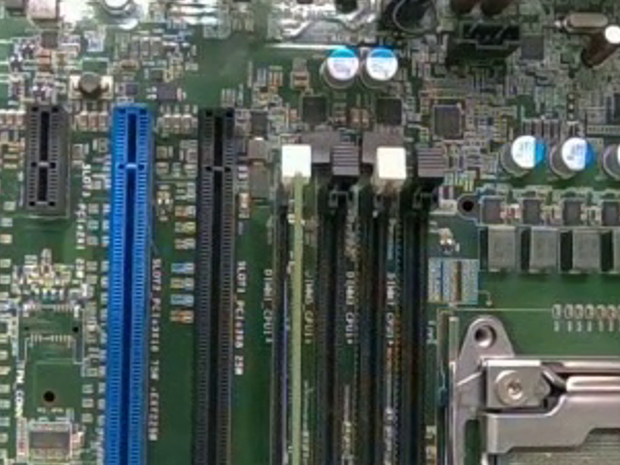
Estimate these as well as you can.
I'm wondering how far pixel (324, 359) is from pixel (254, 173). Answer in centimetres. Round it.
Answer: Best guess: 5 cm.
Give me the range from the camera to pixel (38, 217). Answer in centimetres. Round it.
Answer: Roughly 20 cm.
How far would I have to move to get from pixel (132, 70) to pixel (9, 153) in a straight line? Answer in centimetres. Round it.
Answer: I'd say 4 cm.
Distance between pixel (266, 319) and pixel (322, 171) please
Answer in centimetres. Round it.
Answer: Roughly 4 cm in a straight line.
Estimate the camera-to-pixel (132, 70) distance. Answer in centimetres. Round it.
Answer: It's roughly 20 cm from the lens.
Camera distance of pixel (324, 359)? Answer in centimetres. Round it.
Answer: I'd say 20 cm.
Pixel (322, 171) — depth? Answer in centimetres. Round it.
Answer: About 20 cm.
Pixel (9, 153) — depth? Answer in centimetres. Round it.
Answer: I'd say 20 cm.
